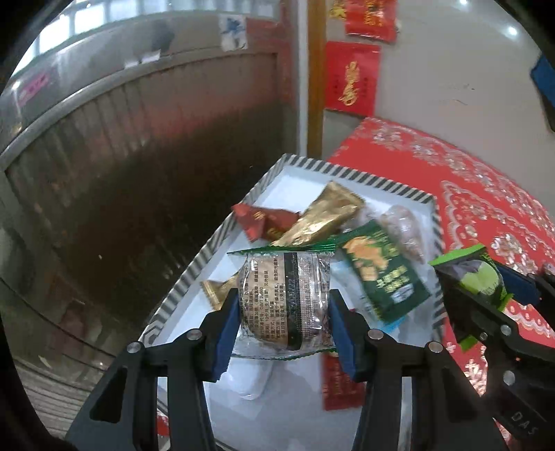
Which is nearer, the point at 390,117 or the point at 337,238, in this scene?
the point at 337,238

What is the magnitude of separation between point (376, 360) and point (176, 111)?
0.386 meters

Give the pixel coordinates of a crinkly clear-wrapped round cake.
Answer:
[284, 298]

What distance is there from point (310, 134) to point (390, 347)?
72.9 centimetres

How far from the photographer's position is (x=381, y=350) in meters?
0.065

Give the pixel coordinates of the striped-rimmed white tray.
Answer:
[222,239]

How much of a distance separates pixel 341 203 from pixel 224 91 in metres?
0.333

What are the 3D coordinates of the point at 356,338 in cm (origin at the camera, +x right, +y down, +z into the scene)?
(2.9, 4.0, 7.5)

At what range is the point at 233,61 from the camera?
0.306 meters

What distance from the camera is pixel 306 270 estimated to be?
111mm

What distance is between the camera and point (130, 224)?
0.278m

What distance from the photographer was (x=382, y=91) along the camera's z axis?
0.499 metres

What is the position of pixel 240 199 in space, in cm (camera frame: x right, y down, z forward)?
(-11.0, -10.2, 53.9)

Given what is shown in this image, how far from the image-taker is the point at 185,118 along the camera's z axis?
0.294 m

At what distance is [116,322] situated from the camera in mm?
283

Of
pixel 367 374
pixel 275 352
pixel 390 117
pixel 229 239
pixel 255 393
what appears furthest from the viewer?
pixel 390 117

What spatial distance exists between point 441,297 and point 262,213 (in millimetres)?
189

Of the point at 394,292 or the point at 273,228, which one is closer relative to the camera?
the point at 394,292

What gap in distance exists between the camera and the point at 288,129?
61.5cm
